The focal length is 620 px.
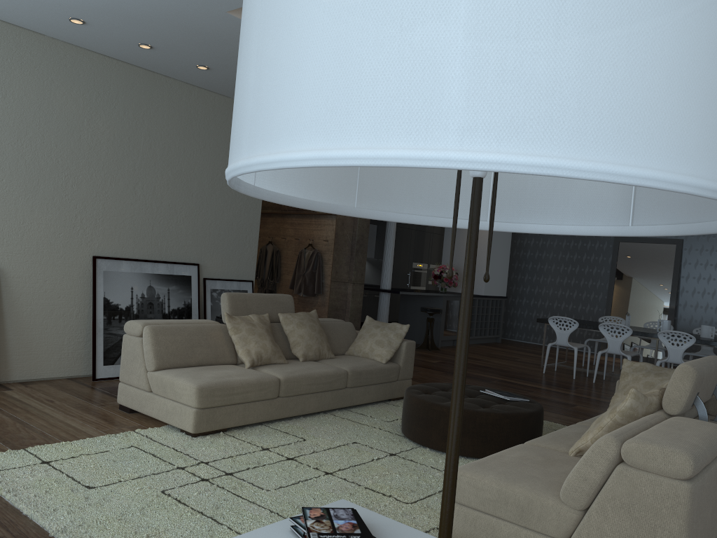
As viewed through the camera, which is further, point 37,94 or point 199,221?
point 199,221

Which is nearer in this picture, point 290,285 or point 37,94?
point 37,94

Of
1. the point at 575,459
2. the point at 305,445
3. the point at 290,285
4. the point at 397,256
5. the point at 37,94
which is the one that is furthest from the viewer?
the point at 397,256

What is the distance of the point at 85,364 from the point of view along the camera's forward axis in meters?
5.82

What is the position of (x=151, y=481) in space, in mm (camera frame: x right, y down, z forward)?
(-1106, 1136, 3319)

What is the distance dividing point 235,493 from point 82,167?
3702 mm

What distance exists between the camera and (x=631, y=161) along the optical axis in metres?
0.54

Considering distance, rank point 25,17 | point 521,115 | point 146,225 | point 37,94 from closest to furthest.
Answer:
point 521,115, point 25,17, point 37,94, point 146,225

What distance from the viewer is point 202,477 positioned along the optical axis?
3.44 meters

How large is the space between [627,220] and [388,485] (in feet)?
9.44

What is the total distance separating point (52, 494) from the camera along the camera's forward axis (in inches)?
119

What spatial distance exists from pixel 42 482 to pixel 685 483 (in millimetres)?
2955

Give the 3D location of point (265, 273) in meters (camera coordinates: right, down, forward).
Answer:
(-1.49, 0.07, 9.97)

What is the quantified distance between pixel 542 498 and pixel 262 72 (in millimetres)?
2417

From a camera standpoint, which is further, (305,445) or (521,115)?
(305,445)

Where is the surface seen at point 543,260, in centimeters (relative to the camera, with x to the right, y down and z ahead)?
(383, -18, 1289)

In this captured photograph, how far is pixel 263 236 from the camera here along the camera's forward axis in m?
10.1

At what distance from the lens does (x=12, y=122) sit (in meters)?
5.18

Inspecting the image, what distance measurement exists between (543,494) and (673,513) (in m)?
0.51

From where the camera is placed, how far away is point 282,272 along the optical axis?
9.77 metres

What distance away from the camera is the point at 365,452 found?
13.7 feet

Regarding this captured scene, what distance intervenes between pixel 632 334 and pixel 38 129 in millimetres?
7533

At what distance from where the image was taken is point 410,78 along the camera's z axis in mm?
559
